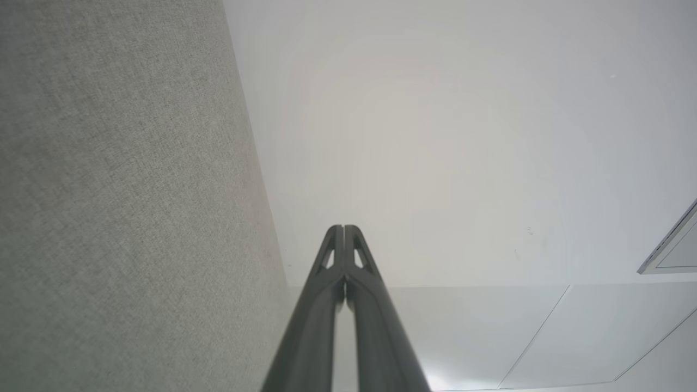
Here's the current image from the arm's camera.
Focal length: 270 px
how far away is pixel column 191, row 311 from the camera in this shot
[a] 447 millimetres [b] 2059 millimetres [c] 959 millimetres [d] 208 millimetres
d
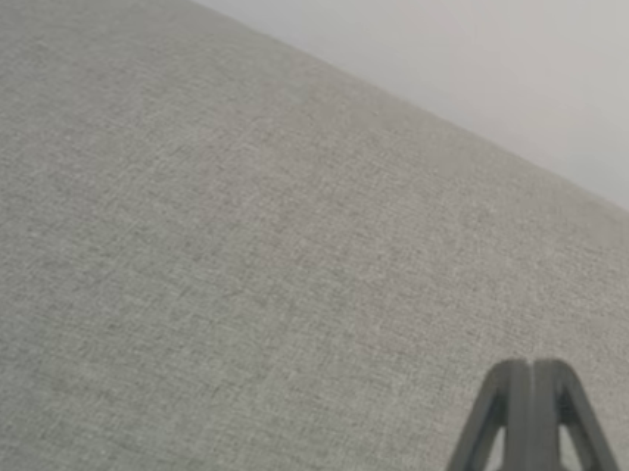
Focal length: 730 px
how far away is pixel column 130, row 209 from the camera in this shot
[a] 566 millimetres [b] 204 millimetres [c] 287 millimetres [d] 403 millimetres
c
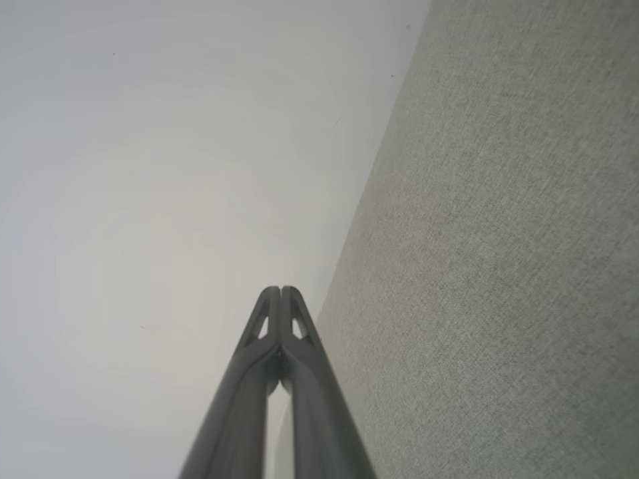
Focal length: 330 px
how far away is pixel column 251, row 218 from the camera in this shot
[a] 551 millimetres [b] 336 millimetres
a
